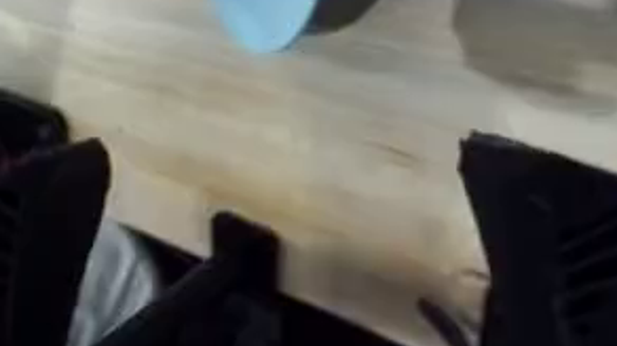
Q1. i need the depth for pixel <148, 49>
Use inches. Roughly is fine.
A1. 18 inches or so.

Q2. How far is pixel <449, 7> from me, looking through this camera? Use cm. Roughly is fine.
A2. The depth is 34 centimeters.

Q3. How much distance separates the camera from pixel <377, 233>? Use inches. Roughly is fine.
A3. The camera is 16 inches from pixel <377, 233>.

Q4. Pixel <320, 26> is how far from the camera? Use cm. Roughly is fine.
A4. 37 centimeters from the camera.

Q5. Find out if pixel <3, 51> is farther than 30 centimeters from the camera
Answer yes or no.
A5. Yes

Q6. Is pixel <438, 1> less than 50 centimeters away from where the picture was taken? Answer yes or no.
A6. Yes

